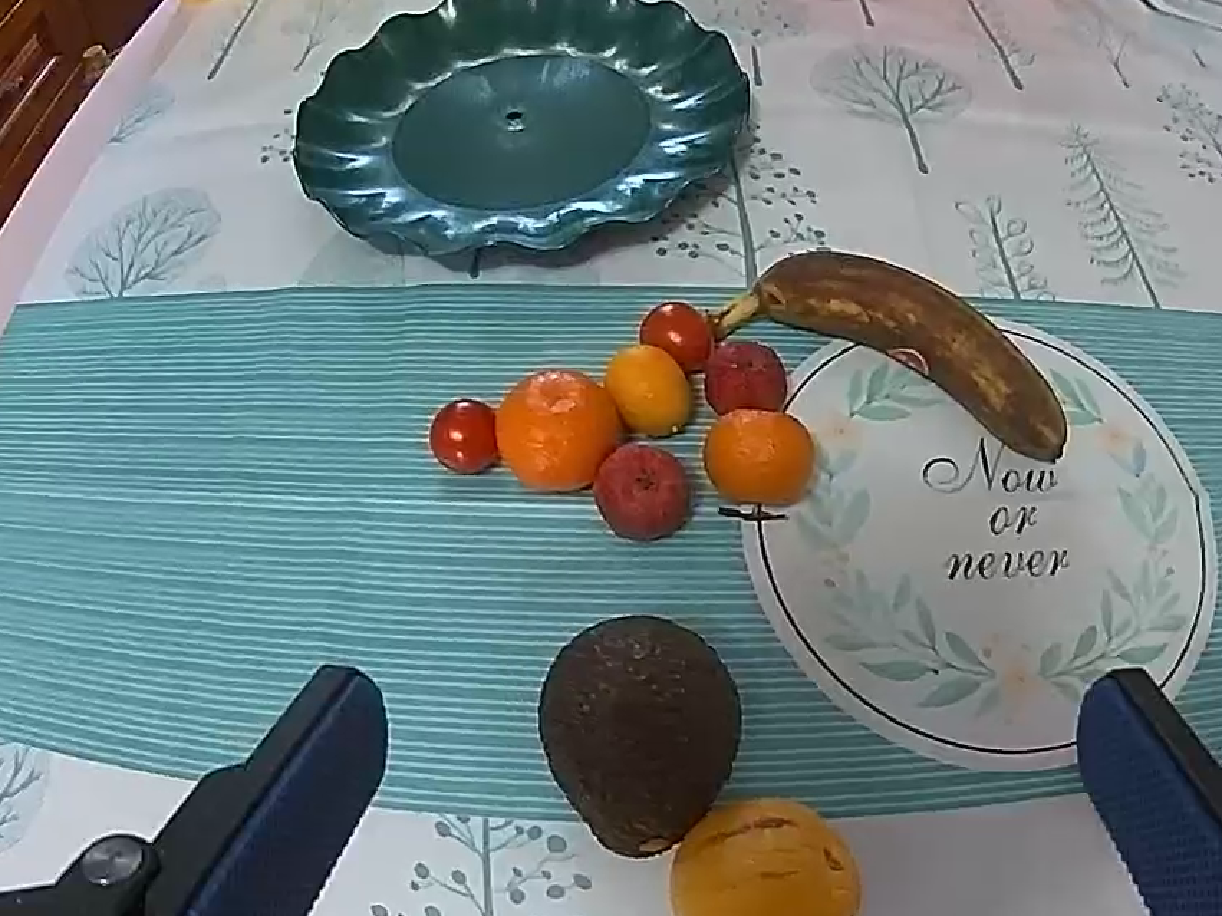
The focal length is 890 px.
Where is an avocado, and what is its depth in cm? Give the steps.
Pixel: (636, 732)
Edges: (574, 638), (707, 811)
Span in pixels = √((707 − 574)² + (811 − 638)²) = 218 px
Physical span ≈ 6.4 cm
Distance from the camera = focal length × physical span ÷ span in pixels = 890 × 6.4 ÷ 218 = 26.1 cm
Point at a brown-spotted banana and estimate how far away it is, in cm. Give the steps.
Pixel: (912, 345)
Edges: (755, 281), (1057, 397)
Span in pixels = √((1057 − 755)² + (397 − 281)²) = 324 px
Physical span ≈ 13.5 cm
Distance from the camera = focal length × physical span ÷ span in pixels = 890 × 13.5 ÷ 324 = 37.1 cm
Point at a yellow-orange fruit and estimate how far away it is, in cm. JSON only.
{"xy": [763, 883], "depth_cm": 21.4}
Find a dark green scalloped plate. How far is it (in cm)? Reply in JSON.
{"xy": [520, 127], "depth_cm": 44.6}
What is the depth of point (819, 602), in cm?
31.8
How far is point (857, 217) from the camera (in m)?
0.428
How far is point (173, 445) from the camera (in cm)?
33.4
